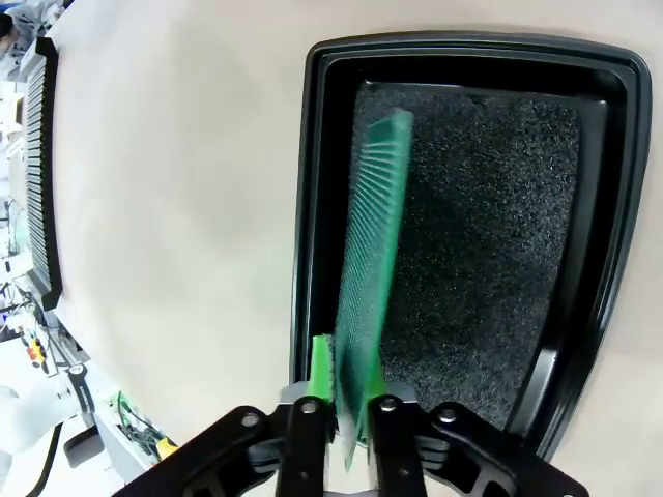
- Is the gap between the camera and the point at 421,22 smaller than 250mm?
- Yes.
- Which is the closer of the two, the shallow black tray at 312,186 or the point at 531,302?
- The point at 531,302.
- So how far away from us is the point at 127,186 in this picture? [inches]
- Around 12.7in.
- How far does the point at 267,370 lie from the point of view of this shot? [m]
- Around 0.254m.
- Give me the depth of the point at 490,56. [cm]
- Around 11.4cm.
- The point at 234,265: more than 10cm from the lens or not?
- Yes.
